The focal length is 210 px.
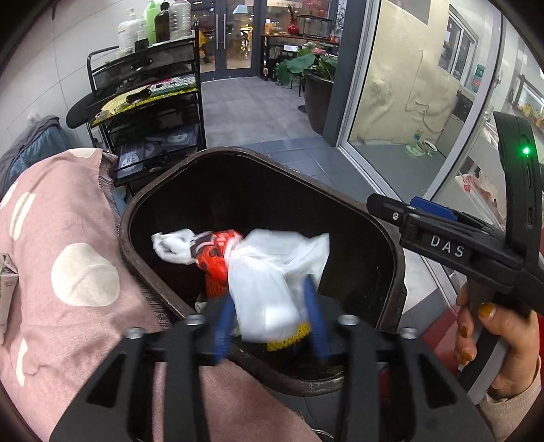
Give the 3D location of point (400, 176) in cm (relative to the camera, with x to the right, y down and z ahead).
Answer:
(88.8, -35.8, 123.0)

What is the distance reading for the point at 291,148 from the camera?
147.9cm

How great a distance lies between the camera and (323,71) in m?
1.54

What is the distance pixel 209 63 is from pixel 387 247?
14.209 feet

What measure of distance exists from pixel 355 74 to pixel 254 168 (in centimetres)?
127.5

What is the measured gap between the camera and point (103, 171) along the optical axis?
27.9cm

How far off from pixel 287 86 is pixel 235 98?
43.28 inches

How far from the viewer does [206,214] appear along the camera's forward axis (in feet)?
1.07

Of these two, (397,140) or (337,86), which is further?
(397,140)

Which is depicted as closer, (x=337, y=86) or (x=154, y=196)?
(x=154, y=196)

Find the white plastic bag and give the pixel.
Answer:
[269, 264]

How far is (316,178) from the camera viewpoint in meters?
1.27

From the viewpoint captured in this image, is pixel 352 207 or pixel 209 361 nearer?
pixel 209 361

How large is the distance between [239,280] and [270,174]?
18.8 cm

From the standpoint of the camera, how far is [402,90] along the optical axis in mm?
1132

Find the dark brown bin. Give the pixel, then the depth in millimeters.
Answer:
(390,238), 207 millimeters

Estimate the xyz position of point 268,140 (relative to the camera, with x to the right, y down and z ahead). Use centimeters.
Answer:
(-4.4, -77.9, 173.6)

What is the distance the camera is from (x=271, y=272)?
119 millimetres

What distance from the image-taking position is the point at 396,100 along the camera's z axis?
3.966ft
